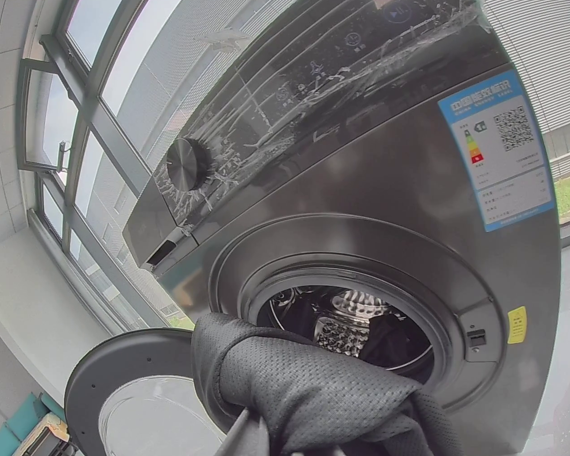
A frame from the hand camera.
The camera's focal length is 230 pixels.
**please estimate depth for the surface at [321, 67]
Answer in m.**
approximately 0.161 meters

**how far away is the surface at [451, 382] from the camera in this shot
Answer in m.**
approximately 0.242 meters

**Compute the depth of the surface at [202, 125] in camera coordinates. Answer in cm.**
approximately 23.2 centimeters

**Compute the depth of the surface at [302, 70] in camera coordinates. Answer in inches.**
approximately 6.6 inches

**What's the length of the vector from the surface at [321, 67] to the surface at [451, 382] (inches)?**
approximately 15.7 inches

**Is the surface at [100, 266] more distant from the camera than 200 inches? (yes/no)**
no

